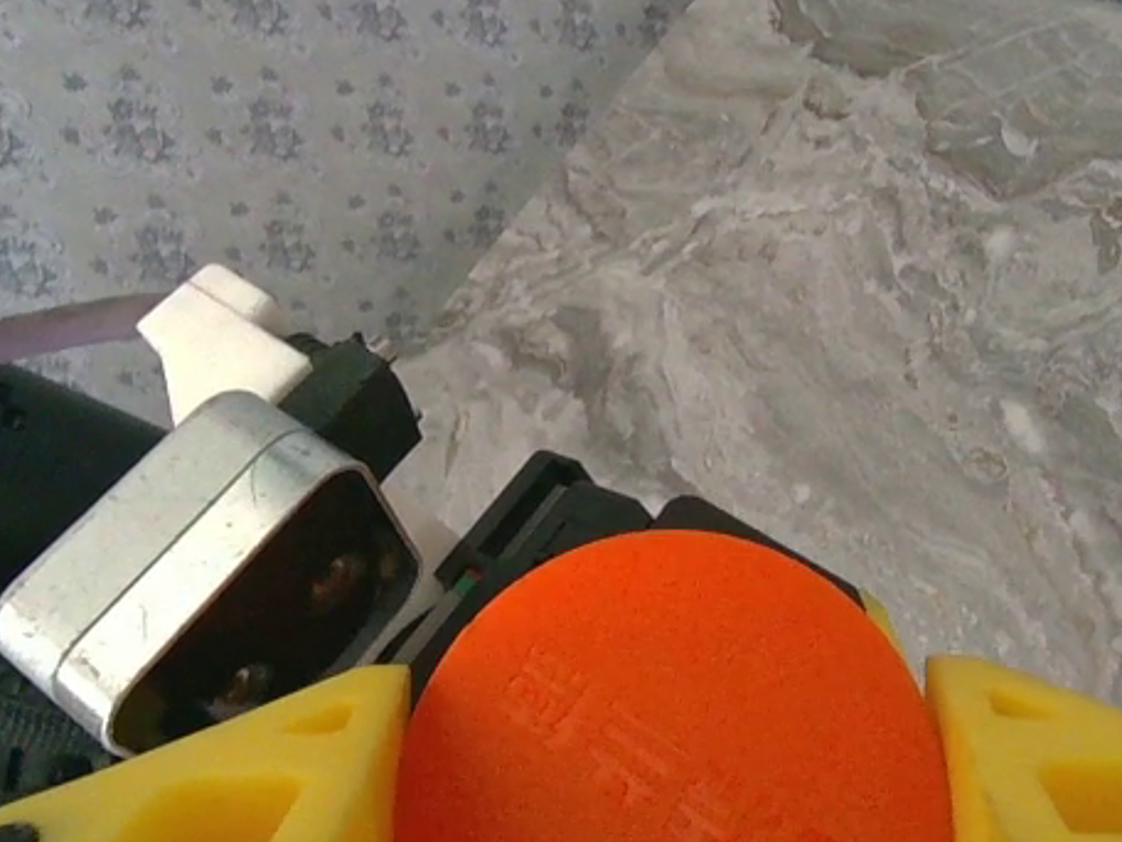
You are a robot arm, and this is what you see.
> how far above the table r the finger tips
I'd estimate 34.5 cm.
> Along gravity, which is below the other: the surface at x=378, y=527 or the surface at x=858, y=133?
It's the surface at x=858, y=133.
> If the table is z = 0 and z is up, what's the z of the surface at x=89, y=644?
Its height is 37.0 cm.
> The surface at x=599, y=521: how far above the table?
Its height is 29.7 cm.
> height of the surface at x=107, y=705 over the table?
It's 36.7 cm up.
